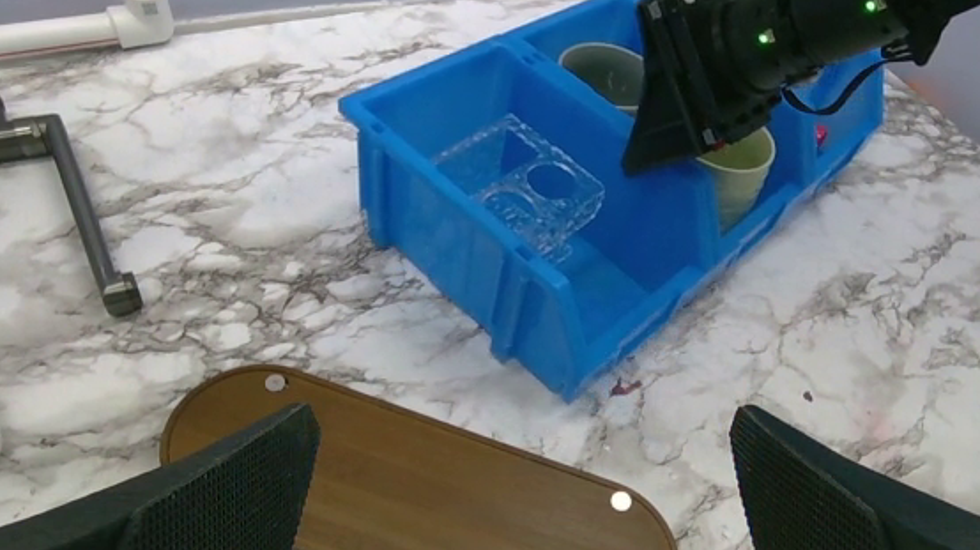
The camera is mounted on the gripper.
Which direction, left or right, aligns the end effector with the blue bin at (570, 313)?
right
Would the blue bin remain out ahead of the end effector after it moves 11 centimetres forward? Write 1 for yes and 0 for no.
1
